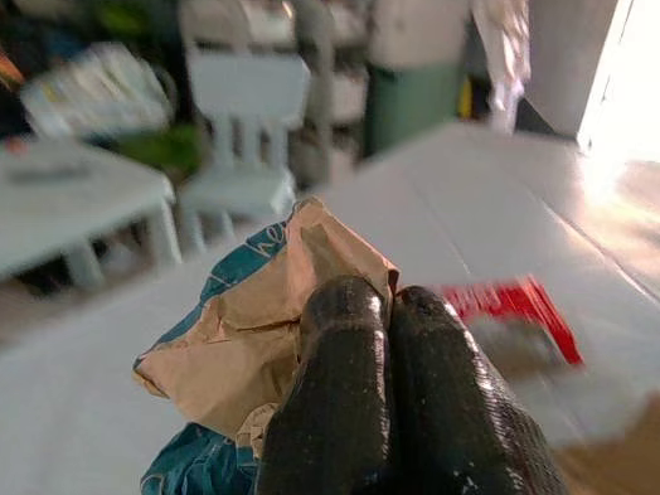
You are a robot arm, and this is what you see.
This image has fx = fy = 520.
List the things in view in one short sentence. In view are dark gripper fingers, crumpled brown-and-teal paper, a red wrapper-like item, a white surface, a white chair, a small white table, a green bin-like object and some blurry clutter.
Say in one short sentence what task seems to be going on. The gripper seems to be picking up or handling a crumpled piece of paper, perhaps to clear away litter.
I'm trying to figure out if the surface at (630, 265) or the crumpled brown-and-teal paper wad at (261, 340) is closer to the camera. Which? the crumpled brown-and-teal paper wad at (261, 340)
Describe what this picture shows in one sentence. Dark gripper fingers are at a crumpled brown-and-teal piece of paper above a white surface, with a red wrapper-like item nearby and a blurry white chair and table in the background.
